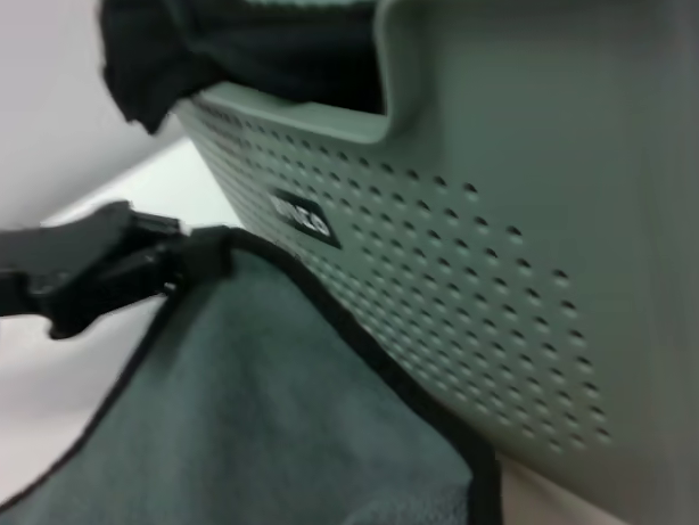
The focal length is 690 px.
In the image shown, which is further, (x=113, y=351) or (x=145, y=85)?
(x=113, y=351)

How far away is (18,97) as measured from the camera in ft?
2.003

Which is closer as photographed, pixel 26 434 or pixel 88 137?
pixel 26 434

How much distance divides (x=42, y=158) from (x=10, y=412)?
278 mm

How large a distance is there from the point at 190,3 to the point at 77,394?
10.98 inches

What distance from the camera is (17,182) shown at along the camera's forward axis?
636 mm

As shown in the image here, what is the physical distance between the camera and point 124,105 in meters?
0.282

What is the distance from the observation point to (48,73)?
61.6 centimetres

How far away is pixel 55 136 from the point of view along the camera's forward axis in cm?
63.8

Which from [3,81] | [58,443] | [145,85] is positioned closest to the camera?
[145,85]

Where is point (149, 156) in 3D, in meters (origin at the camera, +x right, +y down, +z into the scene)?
(-0.199, -0.106, 0.693)

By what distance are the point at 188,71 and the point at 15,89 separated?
417 millimetres

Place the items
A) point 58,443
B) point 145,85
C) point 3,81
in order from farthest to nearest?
point 3,81, point 58,443, point 145,85

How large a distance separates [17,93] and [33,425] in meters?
0.320

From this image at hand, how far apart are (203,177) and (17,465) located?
30.6 centimetres

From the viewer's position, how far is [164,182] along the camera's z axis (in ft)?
2.146

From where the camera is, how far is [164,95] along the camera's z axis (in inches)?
10.70

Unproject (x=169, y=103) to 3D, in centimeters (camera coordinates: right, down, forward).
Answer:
(-7.1, -6.3, 27.3)

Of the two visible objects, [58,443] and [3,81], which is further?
[3,81]

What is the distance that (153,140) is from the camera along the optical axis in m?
0.689

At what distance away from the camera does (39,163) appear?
64.0 cm

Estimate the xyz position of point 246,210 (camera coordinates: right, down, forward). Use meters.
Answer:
(-0.051, -0.026, 0.343)

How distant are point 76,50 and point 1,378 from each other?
0.990 feet
